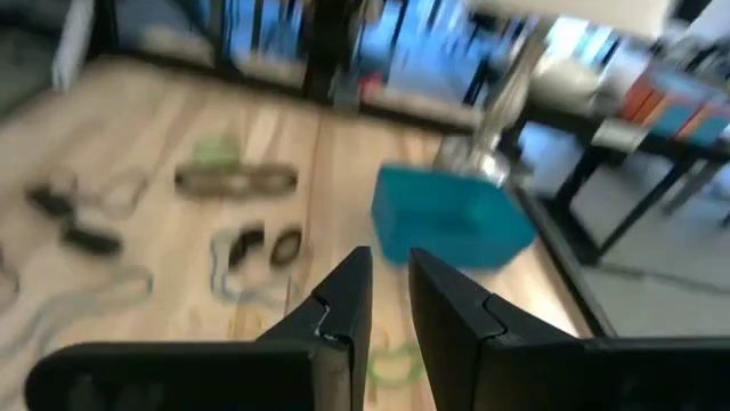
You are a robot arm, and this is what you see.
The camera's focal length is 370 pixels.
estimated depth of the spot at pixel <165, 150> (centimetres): 48.6
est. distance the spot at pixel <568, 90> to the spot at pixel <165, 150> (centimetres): 120.6
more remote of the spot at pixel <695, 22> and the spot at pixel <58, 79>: spot at pixel <695, 22>
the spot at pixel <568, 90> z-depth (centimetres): 119.9
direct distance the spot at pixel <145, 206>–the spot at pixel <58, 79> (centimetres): 30.7
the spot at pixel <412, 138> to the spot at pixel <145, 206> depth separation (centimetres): 30.4
